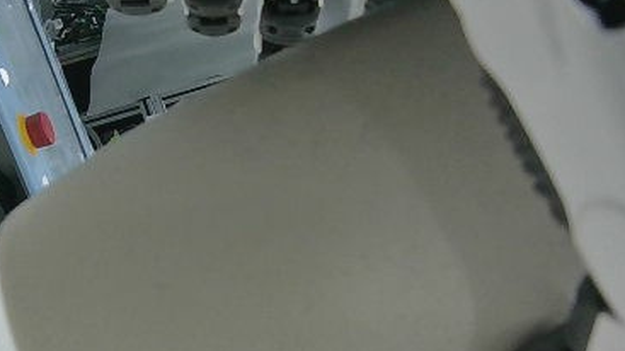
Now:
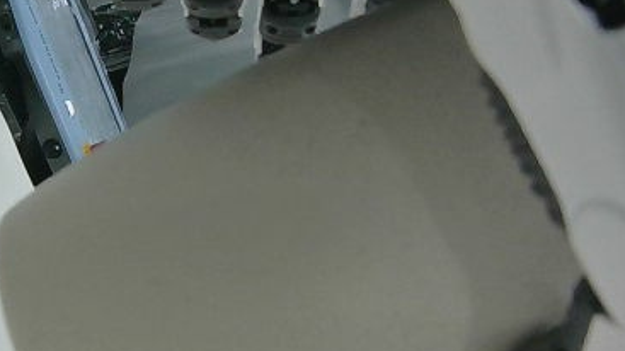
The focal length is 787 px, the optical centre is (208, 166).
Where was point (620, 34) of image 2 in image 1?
on the gripper
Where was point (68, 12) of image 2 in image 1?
out of view
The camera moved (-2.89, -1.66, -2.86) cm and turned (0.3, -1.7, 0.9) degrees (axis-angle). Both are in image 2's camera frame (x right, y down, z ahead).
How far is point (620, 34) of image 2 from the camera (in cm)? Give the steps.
In image 1: it moves with the camera, so can't triangulate
Estimated depth ≈ 7.0 cm
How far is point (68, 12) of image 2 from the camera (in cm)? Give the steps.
In image 1: out of view, so can't triangulate
Estimated depth ≈ 78.7 cm
